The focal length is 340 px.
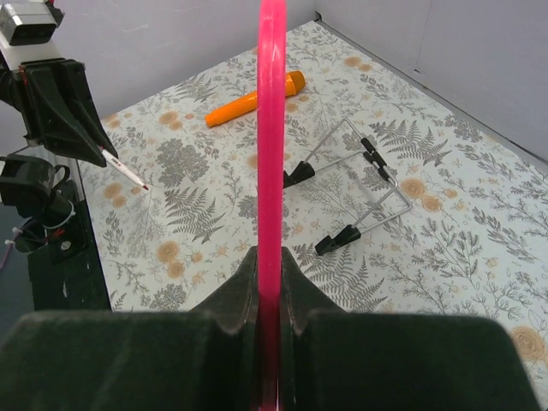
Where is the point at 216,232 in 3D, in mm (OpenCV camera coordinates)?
(-100, 40, 579)

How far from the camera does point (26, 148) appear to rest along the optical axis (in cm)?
82.7

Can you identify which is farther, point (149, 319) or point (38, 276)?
point (38, 276)

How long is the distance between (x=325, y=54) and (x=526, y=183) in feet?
1.725

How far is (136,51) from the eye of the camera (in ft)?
2.620

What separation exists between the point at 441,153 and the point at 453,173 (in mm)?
47

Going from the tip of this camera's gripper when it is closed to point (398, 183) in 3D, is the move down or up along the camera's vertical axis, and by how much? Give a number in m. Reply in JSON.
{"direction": "up", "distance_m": 0.062}

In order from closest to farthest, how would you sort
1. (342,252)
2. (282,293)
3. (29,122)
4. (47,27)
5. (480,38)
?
(282,293)
(47,27)
(29,122)
(342,252)
(480,38)

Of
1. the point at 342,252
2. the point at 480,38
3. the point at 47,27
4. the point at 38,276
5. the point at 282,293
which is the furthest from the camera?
the point at 38,276

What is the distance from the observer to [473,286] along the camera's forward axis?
1.485 ft

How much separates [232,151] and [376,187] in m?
0.293

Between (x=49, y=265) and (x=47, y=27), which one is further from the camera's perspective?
(x=49, y=265)

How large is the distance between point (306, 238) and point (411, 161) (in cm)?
23.5

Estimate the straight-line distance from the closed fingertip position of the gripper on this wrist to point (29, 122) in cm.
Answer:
39.1

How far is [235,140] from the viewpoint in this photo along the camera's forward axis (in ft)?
2.302

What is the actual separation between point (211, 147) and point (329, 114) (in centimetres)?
25.4

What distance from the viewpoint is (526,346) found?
0.402m

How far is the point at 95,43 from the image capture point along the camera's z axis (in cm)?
74.6

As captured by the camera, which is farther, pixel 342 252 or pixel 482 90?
pixel 482 90

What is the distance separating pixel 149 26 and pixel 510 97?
760mm

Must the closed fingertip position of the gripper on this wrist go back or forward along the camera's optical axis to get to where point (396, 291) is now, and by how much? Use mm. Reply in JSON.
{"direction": "forward", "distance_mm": 318}

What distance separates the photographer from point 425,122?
25.07 inches

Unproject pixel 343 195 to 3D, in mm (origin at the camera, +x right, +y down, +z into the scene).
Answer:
(118, -23, 574)

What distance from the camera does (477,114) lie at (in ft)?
2.080

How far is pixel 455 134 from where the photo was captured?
0.607m

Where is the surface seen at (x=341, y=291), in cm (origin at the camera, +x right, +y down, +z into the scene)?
(9.6, 11.8, 48.2)

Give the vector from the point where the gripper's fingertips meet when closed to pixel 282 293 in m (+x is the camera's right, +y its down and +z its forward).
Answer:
(0.004, 0.004, -0.056)
